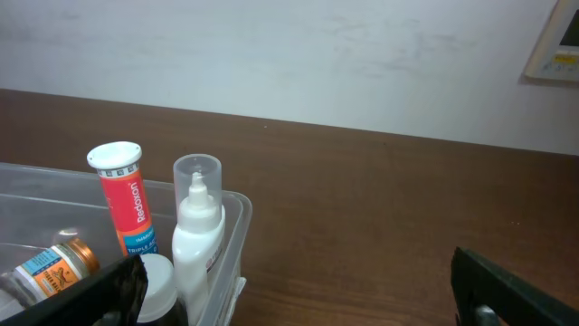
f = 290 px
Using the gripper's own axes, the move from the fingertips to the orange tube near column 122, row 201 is 4.7 inches left, 1.6 inches down and 4.2 inches forward.
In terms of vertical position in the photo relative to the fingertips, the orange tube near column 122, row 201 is further up.
